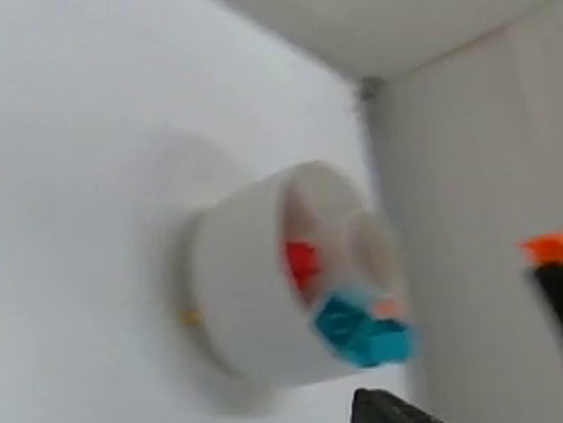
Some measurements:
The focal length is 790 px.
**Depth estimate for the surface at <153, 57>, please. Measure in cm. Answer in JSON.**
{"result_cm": 61.9}

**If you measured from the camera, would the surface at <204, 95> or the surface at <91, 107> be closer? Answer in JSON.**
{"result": "surface at <91, 107>"}

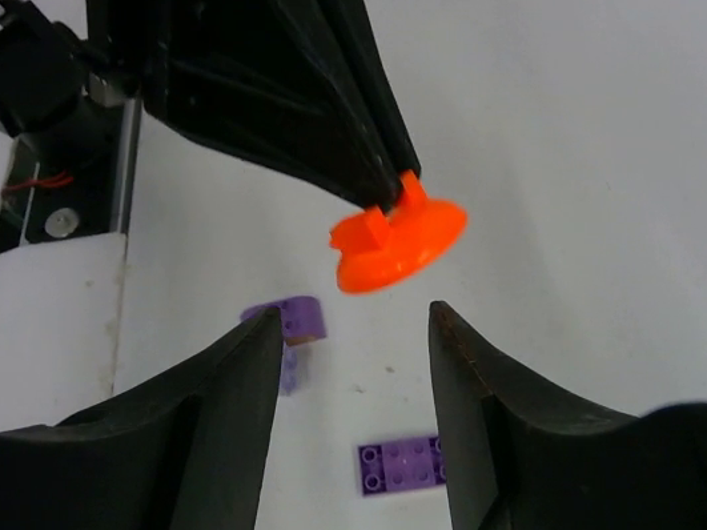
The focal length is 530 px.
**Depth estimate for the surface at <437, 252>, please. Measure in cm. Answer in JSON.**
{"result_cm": 15.1}

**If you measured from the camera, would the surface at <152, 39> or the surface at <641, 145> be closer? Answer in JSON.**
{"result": "surface at <152, 39>"}

